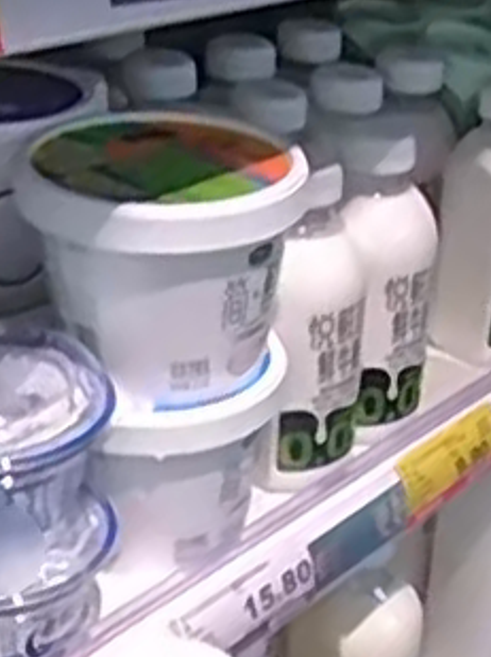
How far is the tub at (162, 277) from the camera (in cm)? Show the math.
Edges: (12, 177), (312, 177)
Physical span ≈ 12.7 cm
Span in pixels = 312 − 12 = 300 px
Focal length ≈ 1270 px
Depth = focal length × physical span ÷ span in pixels = 1270 × 12.7 ÷ 300 = 53.8 cm
